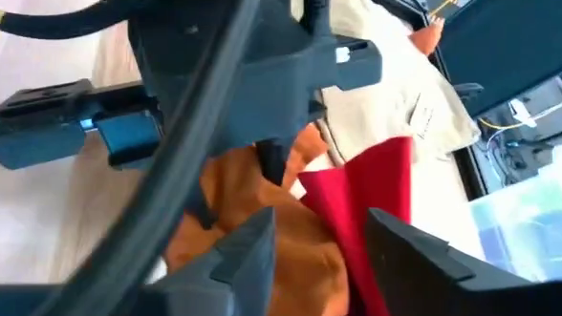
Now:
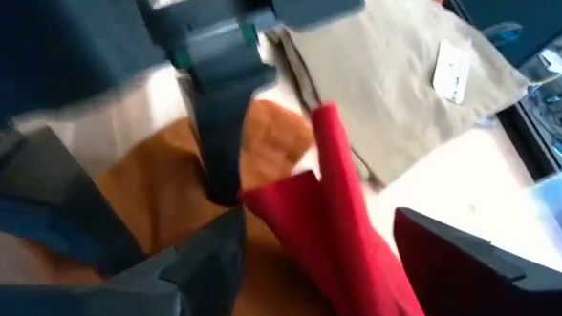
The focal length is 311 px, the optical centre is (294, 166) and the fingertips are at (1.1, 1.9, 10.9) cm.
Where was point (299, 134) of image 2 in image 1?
[314, 143]
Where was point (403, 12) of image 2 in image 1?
[398, 64]
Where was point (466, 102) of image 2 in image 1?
[431, 139]
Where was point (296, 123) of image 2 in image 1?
[313, 136]
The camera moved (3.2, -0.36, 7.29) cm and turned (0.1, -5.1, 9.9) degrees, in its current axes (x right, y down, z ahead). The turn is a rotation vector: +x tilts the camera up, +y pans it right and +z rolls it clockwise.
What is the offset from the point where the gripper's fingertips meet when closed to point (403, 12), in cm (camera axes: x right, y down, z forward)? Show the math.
In image 1: (398, 64)
Lens distortion: small
Corrected for the turn = (398, 64) rotated by (-0.1, 5.1, -9.9) degrees = (410, 42)
Parallax in y = 42 - 12 = 30 px
Pixels from centre = 42 - 166 = -124 px
Depth = (focal length * move down - pixels from centre * move ahead) / parallax = (311 * (-0.36) - (-124) * 7.29) / 30 = (-111.96 - (-903.96)) / 30 = 792 / 30 = 26.4 cm
Right of the camera ≈ 9.4 cm
Down from the camera ≈ -13.2 cm
From the fingertips = (right, down, depth) - fingertips = (9.4, -13.2, 26.4) - (1.1, 1.9, 10.9) = (8.3, -15.1, 15.5) cm
Between the fingers? no
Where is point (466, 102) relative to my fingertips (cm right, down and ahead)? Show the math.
In image 1: (431, 139)
Lens distortion: small
Corrected for the turn = (431, 139) rotated by (-0.1, 5.1, -9.9) degrees = (458, 112)
Parallax in y = 112 - 102 = 10 px
Pixels from centre = 112 - 166 = -54 px
Depth = (focal length * move down - pixels from centre * move ahead) / parallax = (311 * (-0.36) - (-54) * 7.29) / 10 = (-111.96 - (-393.66)) / 10 = 281.7 / 10 = 28.2 cm
Right of the camera ≈ 15.8 cm
Down from the camera ≈ -5.9 cm
From the fingertips = (right, down, depth) - fingertips = (15.8, -5.9, 28.2) - (1.1, 1.9, 10.9) = (14.7, -7.8, 17.3) cm
Between the fingers? no
